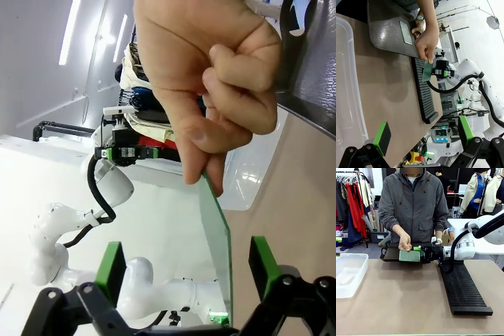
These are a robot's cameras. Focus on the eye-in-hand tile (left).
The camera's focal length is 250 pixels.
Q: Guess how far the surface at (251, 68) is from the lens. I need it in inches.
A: approx. 5.4 in
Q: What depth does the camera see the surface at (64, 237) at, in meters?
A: approx. 2.088 m
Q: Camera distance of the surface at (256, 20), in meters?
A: approx. 0.136 m
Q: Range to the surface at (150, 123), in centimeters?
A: approx. 175.7 cm
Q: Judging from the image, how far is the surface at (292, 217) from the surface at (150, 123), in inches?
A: approx. 58.7 in
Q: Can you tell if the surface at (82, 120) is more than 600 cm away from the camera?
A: no
